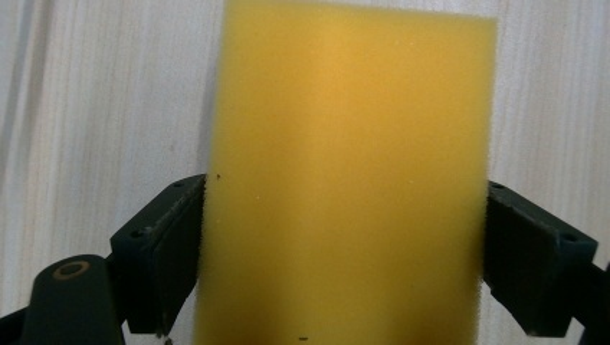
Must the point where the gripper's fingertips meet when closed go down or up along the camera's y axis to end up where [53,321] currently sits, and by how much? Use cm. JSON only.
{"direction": "down", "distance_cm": 1.6}

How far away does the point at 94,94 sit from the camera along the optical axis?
0.360 feet

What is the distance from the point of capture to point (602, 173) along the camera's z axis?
11.5cm

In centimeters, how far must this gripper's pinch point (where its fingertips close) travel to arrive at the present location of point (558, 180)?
8.5

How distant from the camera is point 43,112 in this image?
0.109 metres

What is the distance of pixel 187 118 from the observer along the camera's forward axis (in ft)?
0.363

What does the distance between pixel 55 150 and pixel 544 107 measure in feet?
0.584

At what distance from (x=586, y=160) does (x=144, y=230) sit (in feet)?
0.486

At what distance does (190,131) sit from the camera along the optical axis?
0.111 meters

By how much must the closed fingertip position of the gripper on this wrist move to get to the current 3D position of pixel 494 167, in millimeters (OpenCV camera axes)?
(60, -9, 1)

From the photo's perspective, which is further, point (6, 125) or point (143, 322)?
point (6, 125)

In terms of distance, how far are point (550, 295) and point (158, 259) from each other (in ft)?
0.270

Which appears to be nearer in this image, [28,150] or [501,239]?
[501,239]

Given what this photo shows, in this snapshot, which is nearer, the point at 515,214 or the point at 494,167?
the point at 515,214

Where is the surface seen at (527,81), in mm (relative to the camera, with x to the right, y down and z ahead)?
(83, -34, 116)

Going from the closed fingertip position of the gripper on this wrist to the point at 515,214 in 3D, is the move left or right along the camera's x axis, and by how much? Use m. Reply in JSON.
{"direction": "right", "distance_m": 0.039}

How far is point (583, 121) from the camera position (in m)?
0.116

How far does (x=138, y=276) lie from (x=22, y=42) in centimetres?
10.5

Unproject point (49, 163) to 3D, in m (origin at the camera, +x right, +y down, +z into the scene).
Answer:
(-0.089, -0.003, 0.108)

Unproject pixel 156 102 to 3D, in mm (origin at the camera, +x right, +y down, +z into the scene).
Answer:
(-53, -25, 111)

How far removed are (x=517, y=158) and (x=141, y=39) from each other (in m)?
0.144

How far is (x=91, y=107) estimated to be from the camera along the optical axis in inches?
4.31

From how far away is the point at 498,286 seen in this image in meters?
0.078

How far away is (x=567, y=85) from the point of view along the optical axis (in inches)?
4.58

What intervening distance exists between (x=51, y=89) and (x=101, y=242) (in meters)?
0.057
